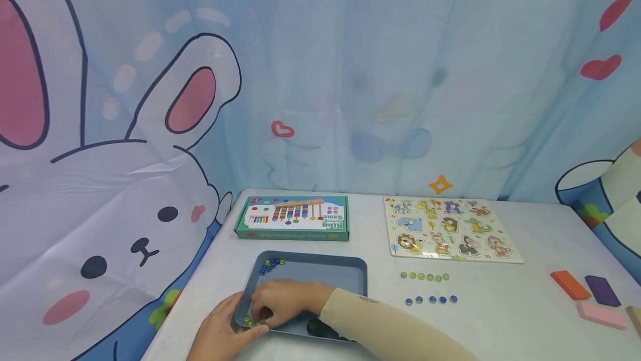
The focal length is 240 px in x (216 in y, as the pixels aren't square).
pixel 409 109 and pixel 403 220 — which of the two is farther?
pixel 403 220

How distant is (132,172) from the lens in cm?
45.6

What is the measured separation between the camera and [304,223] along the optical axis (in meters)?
0.66

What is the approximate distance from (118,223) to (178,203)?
11.6 centimetres

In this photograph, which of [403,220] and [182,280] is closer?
[182,280]

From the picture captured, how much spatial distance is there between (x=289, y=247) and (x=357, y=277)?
190mm

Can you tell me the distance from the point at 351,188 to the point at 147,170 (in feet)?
1.83

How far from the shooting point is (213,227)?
689mm

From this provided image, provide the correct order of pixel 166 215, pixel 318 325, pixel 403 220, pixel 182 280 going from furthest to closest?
pixel 403 220 → pixel 182 280 → pixel 166 215 → pixel 318 325

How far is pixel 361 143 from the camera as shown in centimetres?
65.7

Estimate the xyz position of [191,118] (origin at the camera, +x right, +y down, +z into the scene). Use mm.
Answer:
(-260, -148, 518)

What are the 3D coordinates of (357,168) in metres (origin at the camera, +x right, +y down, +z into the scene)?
(0.137, -0.038, 0.723)

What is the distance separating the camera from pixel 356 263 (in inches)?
22.92

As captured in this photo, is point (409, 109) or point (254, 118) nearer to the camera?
point (409, 109)

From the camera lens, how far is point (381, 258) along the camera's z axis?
595 mm

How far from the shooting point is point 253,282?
573 millimetres

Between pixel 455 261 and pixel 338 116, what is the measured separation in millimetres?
487

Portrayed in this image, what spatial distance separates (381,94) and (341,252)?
43.8 centimetres

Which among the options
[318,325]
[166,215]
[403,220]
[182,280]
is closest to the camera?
[318,325]

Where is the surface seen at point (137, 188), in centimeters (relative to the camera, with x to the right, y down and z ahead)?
(-34.4, 1.9, 47.1)

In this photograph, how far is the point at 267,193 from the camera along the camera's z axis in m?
0.87

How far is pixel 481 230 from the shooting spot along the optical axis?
2.074 feet

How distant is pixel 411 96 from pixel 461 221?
1.314ft
